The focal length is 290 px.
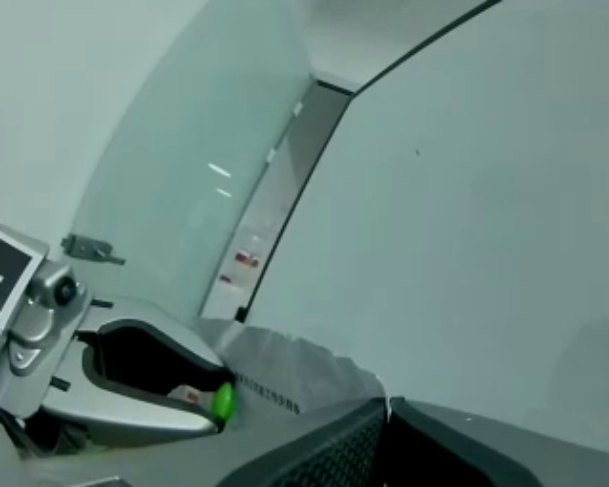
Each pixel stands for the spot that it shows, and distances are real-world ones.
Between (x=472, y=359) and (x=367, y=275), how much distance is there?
13.8cm

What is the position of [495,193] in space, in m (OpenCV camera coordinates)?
(0.118, -0.033, 0.153)

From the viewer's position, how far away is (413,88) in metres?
0.36

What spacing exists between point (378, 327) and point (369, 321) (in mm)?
15

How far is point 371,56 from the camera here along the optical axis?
1688mm

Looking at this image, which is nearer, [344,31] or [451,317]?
[451,317]

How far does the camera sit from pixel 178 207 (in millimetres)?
1320

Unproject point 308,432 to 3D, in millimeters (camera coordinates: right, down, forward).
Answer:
(-2, 58, 81)

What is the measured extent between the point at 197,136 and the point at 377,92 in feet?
3.27

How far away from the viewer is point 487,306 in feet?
0.42

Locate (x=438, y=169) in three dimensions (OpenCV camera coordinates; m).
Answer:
(0.112, -0.066, 0.225)

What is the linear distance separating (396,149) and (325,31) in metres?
2.02

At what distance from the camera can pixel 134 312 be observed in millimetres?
201

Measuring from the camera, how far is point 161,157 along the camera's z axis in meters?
1.17

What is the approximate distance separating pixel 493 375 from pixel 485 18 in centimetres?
40.6

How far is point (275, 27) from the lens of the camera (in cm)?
133.4

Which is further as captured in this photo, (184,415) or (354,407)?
(184,415)

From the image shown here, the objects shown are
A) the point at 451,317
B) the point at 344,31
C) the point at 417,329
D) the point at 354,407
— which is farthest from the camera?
the point at 344,31

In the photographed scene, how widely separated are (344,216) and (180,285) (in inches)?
51.42

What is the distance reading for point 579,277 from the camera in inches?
3.39

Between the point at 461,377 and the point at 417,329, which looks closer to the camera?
the point at 461,377

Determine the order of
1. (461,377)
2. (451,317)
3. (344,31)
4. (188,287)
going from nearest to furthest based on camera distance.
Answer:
(461,377)
(451,317)
(188,287)
(344,31)

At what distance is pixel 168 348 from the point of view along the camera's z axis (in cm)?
19.2
